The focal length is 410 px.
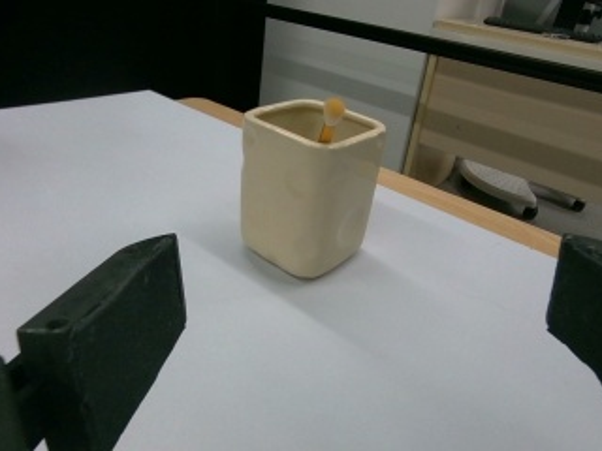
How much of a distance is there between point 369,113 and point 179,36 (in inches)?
29.05

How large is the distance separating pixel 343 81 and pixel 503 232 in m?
1.287

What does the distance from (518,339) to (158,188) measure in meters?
0.331

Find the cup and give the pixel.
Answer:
[309,188]

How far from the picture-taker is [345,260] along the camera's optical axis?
326mm

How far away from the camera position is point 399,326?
0.876ft

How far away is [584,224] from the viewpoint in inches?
68.87

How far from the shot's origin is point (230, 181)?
1.403ft

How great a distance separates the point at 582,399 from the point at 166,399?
232mm

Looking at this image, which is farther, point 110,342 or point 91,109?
point 91,109

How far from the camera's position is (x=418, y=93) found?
1399 millimetres

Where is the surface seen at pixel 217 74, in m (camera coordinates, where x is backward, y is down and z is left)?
(-1.545, -0.565, 0.308)

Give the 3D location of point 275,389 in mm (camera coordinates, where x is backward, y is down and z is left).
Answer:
(-220, 88, 13)

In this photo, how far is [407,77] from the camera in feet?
4.614

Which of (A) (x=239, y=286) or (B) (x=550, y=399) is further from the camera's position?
(A) (x=239, y=286)

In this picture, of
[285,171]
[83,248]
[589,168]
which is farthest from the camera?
[589,168]

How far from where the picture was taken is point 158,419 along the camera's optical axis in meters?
0.201

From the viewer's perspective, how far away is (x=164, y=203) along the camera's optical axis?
376 mm
